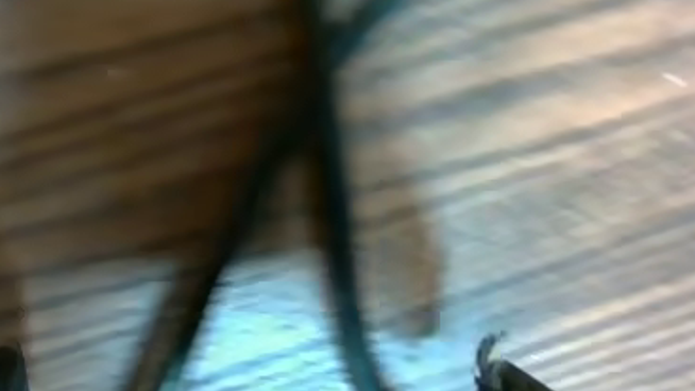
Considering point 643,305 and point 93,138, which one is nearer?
point 93,138

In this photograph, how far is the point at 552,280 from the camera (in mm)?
113

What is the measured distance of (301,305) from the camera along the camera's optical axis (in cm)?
10.3

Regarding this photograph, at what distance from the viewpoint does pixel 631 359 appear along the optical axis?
0.124m

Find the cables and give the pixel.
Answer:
(306,112)

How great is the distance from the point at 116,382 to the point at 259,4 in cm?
6.6

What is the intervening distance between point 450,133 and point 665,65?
3.6 cm

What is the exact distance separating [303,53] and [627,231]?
6.5 cm

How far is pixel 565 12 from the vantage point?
9.6 centimetres

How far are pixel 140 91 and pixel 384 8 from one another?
0.037 m

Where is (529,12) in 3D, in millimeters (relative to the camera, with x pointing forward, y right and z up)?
(94, 27, 27)

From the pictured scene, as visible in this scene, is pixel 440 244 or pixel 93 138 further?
pixel 440 244

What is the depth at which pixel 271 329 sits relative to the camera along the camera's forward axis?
0.340ft

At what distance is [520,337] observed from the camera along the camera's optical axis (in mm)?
116

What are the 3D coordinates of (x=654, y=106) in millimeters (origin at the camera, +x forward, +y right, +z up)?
(105, 49, 14)

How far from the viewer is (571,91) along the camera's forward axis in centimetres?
10.1

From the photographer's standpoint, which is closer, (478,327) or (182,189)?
(182,189)

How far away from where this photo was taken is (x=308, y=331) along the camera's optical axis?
0.346ft
